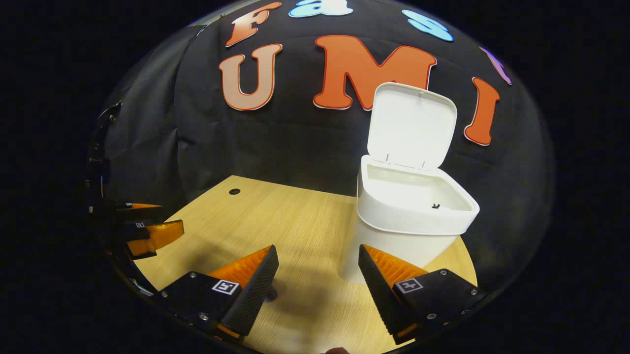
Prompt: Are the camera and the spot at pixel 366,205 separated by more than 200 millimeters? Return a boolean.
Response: false

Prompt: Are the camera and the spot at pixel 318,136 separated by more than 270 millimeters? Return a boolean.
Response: true

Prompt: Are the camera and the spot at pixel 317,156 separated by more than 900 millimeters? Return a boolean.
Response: false

